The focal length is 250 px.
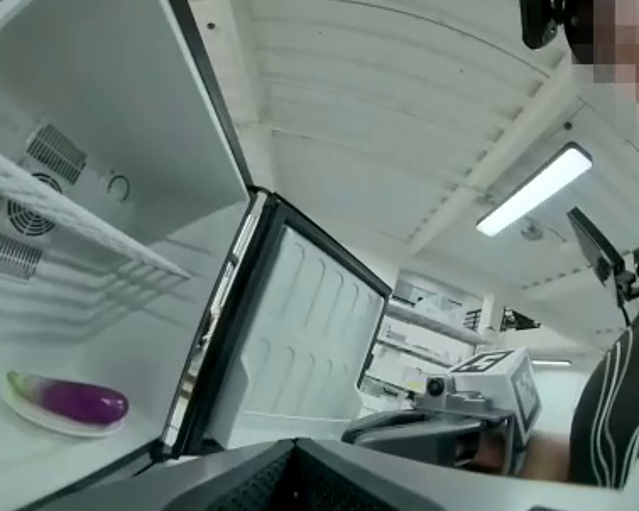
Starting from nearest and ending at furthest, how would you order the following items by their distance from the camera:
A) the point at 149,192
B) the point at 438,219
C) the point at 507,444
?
the point at 507,444 < the point at 149,192 < the point at 438,219

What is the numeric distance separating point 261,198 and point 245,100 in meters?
2.112

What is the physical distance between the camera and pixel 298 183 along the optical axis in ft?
10.951

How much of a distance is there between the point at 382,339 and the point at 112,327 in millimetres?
2981

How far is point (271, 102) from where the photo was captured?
2.243 m

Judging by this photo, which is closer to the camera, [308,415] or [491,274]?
[308,415]

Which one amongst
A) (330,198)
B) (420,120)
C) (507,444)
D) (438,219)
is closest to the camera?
(507,444)

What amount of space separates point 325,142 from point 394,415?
8.759 ft

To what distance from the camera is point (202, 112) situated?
256 mm

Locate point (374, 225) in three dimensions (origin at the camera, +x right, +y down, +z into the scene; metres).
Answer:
(0.773, -0.426, 3.677)

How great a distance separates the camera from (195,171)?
1.172 ft

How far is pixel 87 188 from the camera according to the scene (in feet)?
0.993

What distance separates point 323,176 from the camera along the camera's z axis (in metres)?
3.066

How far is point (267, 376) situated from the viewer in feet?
1.332

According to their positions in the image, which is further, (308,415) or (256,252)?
(308,415)

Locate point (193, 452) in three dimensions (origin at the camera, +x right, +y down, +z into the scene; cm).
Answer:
(-19.4, 30.0, 29.0)

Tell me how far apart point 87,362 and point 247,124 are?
2.564m

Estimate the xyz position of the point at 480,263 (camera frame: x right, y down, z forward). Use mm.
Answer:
(2276, 29, 3398)

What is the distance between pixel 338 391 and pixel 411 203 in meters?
2.799

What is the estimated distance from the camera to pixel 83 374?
0.304 metres

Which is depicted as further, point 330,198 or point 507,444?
point 330,198

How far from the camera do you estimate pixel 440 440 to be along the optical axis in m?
0.132

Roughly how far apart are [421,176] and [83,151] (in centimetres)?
268.1
